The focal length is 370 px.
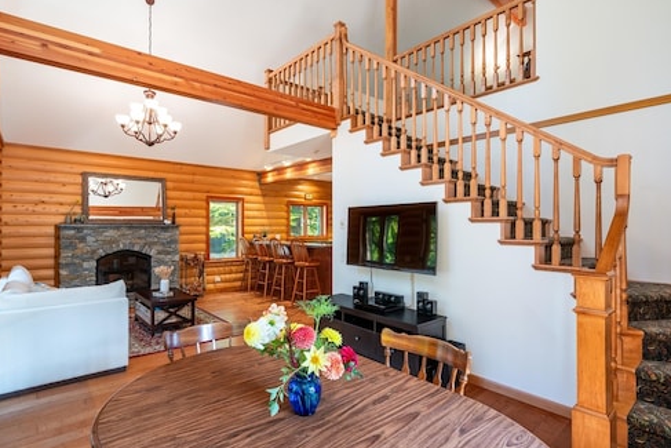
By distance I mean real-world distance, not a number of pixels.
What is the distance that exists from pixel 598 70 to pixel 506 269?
220 centimetres

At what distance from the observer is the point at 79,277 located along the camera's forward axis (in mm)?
5974

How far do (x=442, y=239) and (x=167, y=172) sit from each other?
5714 millimetres

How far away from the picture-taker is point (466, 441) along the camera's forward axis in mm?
1078

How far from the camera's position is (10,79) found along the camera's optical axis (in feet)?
15.5

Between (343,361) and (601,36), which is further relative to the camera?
(601,36)

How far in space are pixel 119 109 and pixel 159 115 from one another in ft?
4.50

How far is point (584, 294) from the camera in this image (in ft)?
5.99

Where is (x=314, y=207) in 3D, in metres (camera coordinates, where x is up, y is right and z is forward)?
(0.44, -0.58, 9.84)

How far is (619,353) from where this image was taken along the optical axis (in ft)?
7.13

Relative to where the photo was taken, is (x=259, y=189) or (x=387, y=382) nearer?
(x=387, y=382)

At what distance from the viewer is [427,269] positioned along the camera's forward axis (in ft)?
11.0

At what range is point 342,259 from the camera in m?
4.45

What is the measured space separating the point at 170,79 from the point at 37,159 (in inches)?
172

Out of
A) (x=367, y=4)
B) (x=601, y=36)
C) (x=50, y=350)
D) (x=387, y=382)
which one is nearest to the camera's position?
(x=387, y=382)

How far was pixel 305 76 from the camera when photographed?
194 inches

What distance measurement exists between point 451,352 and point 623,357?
129cm

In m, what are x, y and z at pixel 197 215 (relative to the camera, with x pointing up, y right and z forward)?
(0.17, -2.87, 7.50)

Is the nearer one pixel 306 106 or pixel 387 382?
pixel 387 382

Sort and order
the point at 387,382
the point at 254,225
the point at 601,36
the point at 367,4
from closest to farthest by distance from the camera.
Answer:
the point at 387,382, the point at 601,36, the point at 367,4, the point at 254,225

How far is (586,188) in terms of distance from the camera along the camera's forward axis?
142 inches

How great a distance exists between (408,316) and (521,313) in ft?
2.96

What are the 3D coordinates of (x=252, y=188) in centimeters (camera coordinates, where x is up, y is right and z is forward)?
(82, -190, 830)
